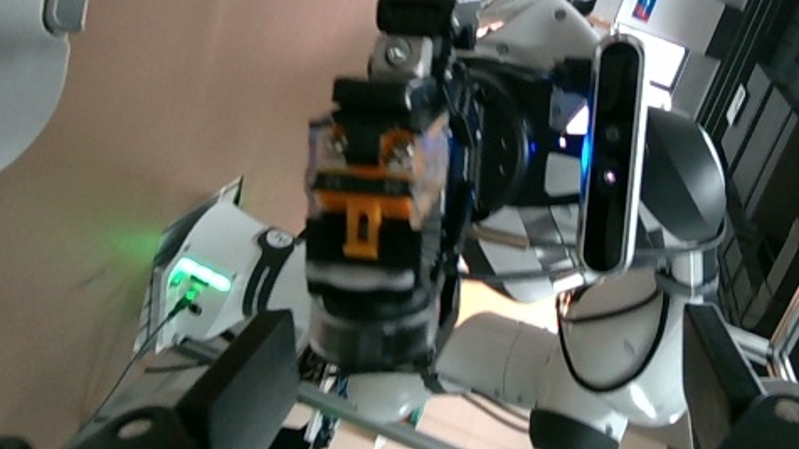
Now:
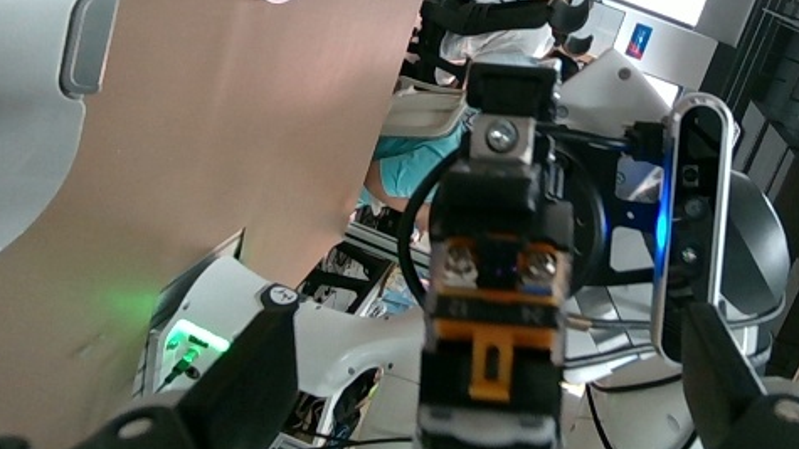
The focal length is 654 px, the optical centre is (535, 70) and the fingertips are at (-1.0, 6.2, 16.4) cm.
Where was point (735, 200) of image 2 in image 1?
[669, 135]
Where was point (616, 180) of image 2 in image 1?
[550, 112]
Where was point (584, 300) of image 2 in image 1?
[533, 226]
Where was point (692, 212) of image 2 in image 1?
[611, 138]
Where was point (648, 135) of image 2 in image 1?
[576, 69]
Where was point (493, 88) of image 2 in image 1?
[400, 15]
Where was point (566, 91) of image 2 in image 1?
[507, 30]
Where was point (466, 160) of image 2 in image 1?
[369, 74]
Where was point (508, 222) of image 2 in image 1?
[387, 119]
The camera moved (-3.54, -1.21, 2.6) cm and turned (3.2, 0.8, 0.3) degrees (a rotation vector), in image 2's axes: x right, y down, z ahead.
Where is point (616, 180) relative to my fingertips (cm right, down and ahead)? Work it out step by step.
Same point in image 1: (550, 112)
Lens distortion: small
Without the rotation = (550, 112) rotated by (-3.2, -0.8, -0.3) degrees = (541, 149)
Disparity in x = 541 - 616 = -75 px
Pixels from centre = 541 - 535 = 6 px
Depth = (focal length * move right - pixels from centre * move ahead) / disparity = (654 * (-3.54) - 6 * 2.6) / (-75) = (-2315.16 - 15.6) / (-75) = -2330.76 / (-75) = 31.1 cm
Right of the camera = (x - centre x) * depth / focal length = (616 - 535) * 31.1 / 654 = 3.9 cm
Down from the camera = (y - centre y) * depth / focal length = (180 - 70) * 31.1 / 654 = 5.2 cm
From the fingertips = (right, down, depth) - fingertips = (3.9, 5.2, 31.1) - (-1.0, 6.2, 16.4) = (4.9, -1.0, 14.7) cm
Would closing now pinch that exact spot? no
